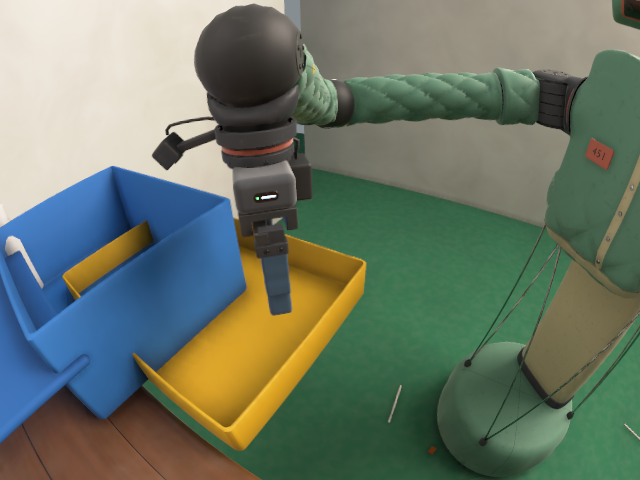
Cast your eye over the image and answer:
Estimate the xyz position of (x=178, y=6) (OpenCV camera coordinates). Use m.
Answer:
(-0.625, -1.032, 1.084)

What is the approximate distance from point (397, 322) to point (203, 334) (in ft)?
3.928

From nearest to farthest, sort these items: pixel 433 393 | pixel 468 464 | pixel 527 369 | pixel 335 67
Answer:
pixel 468 464, pixel 527 369, pixel 433 393, pixel 335 67

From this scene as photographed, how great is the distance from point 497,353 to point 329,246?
4.013 feet

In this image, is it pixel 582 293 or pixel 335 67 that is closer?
pixel 582 293

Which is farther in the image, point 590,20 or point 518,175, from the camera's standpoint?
point 518,175

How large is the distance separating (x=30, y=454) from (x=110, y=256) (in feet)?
1.408

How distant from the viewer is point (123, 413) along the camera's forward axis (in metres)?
0.363

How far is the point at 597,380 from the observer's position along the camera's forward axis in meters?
1.066

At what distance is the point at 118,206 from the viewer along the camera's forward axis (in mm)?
688

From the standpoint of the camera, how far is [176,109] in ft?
4.282

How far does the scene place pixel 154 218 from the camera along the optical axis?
0.629m

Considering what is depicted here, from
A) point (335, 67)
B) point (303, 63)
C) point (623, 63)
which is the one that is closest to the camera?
point (303, 63)

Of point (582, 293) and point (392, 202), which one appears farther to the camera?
point (392, 202)

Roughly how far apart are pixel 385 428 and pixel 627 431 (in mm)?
1175

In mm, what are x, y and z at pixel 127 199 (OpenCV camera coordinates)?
(-451, -95, 667)

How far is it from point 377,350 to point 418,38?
83.68 inches

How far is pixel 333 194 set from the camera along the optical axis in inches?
104.19

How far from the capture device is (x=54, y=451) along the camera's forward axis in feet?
0.938

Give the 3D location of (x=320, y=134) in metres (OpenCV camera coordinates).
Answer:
(0.005, -0.970, 2.888)

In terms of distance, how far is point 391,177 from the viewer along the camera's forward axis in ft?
8.992

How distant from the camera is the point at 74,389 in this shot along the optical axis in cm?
28.8

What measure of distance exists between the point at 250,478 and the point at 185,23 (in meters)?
1.607
